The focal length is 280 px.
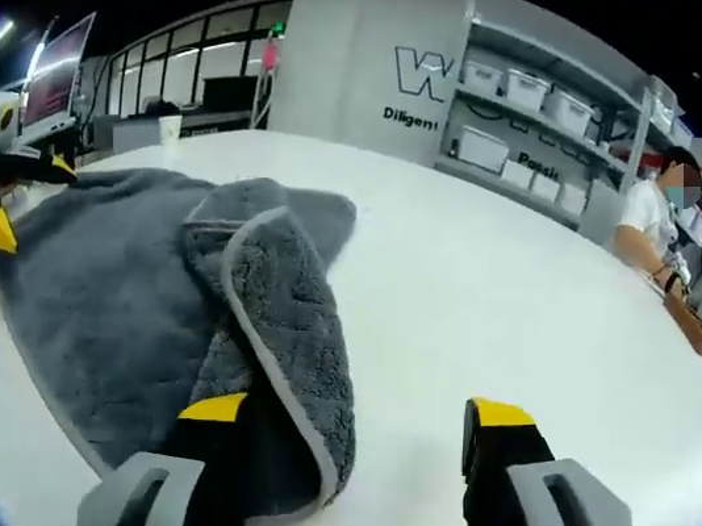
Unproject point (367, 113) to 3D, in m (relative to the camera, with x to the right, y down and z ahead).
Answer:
(0.155, -1.406, 2.351)

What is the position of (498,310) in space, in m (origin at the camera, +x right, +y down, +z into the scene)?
(0.139, 0.044, 0.232)

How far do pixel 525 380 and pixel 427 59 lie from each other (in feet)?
8.858

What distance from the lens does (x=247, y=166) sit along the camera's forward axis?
0.483m

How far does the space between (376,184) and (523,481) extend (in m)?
0.507

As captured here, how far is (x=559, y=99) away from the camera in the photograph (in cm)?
126.5

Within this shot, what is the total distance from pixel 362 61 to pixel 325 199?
255.0 cm

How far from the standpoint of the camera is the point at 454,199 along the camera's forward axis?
1.838 ft

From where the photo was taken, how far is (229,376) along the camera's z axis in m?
0.113

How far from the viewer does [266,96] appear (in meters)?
2.254

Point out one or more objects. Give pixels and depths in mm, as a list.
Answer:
- white table [466,300]: 236 mm
- towel [111,288]: 152 mm

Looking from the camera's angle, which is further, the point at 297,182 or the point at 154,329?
the point at 297,182

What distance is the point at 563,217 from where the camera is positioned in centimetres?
203.3

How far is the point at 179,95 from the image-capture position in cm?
334.5

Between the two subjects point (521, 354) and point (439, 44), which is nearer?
point (521, 354)

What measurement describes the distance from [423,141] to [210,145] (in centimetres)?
213.7

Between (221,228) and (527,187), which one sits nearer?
(221,228)

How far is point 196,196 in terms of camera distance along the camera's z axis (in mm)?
317
